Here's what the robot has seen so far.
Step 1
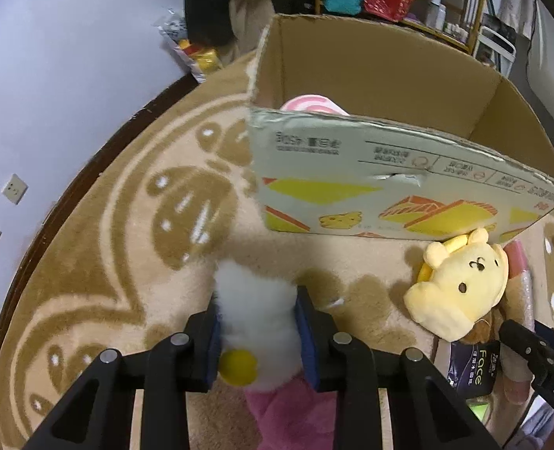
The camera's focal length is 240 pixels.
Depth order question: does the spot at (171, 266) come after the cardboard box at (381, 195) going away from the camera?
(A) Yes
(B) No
(A) Yes
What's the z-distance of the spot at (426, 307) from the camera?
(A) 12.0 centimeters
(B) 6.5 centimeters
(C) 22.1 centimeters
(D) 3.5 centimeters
(A) 12.0 centimeters
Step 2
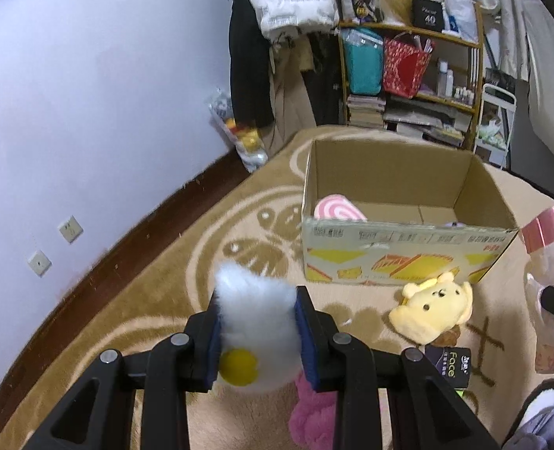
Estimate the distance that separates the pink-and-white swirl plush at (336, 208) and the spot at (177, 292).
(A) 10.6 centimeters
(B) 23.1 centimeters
(B) 23.1 centimeters
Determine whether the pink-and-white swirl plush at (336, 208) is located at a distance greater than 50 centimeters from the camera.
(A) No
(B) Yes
(A) No
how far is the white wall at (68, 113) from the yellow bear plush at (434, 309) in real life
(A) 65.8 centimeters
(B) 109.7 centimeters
(B) 109.7 centimeters
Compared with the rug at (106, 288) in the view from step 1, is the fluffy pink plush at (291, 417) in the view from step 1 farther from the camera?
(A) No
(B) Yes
(A) No
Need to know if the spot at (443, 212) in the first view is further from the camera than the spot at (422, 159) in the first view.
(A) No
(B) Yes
(B) Yes
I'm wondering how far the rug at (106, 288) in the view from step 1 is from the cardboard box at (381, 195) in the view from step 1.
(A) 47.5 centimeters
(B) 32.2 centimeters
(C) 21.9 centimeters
(C) 21.9 centimeters
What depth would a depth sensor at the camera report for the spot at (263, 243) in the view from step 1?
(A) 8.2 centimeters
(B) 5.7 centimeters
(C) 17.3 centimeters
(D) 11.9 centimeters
(C) 17.3 centimeters
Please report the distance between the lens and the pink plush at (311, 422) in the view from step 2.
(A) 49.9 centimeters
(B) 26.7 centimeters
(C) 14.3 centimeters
(C) 14.3 centimeters
